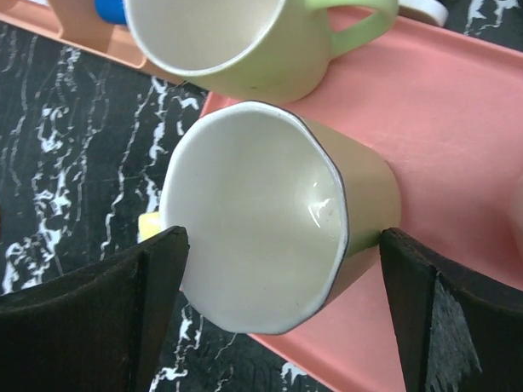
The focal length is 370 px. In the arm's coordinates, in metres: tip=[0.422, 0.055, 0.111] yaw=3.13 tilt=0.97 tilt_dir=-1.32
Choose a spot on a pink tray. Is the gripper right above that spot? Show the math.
Pink tray: pixel (456, 104)
Spot straight below the gripper: (312, 229)
Offset right in the image ≈ 0.073 m
Offset up in the image ≈ 0.070 m
Image right, in the arm's axes = (cos(yaw), sin(yaw)) = (cos(3.13), sin(3.13)) = (-1.000, 0.012)
Image up, in the arm's axes = (-sin(yaw), cos(yaw)) = (-0.012, -1.000)
Move = offset right × image right + offset up × image up = 0.073 × (-1.000, 0.012) + 0.070 × (-0.012, -1.000) = (-0.074, -0.069) m
Target = tip + move = (0.422, 0.055) + (-0.074, -0.069) = (0.348, -0.014) m
Distance to move = √((-0.074)² + (-0.069)²) = 0.101 m
Lined up (within 0.02 m)? 0.101 ≥ 0.02, so no
